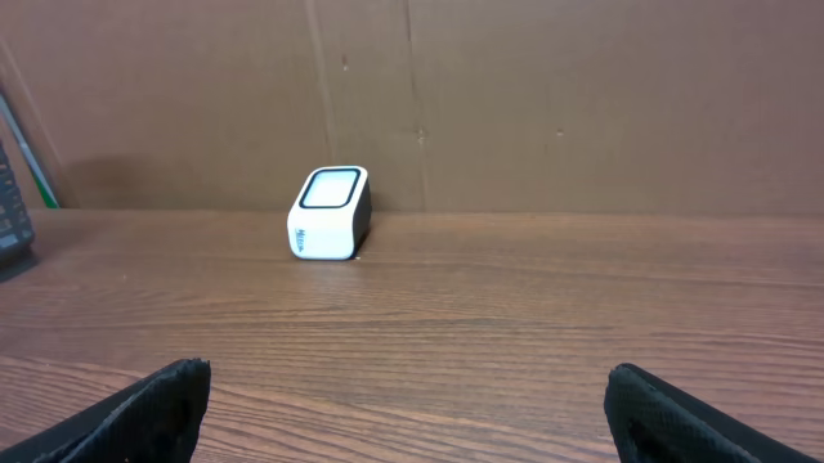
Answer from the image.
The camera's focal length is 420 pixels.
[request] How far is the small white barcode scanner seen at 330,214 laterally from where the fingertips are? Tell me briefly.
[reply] Roughly 3.9 inches to the left.
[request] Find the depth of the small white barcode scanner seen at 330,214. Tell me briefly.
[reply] It's 20.5 inches away.
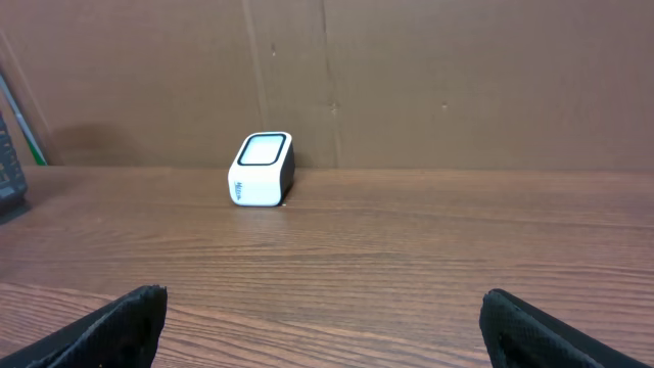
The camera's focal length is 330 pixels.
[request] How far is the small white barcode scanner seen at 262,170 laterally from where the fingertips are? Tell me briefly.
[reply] Roughly 3.9 inches to the left.
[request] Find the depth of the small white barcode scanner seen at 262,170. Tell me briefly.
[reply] It's 20.5 inches away.
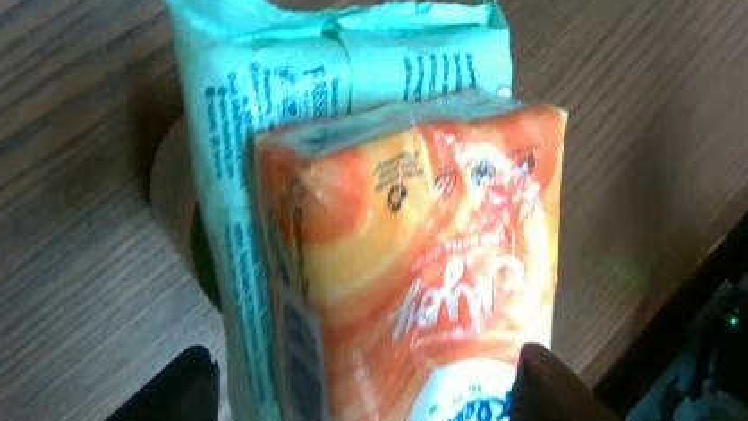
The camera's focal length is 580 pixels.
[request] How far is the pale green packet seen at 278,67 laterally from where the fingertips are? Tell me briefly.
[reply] Roughly 0.5 inches to the left.
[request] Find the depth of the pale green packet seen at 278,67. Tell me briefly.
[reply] It's 4.1 inches away.
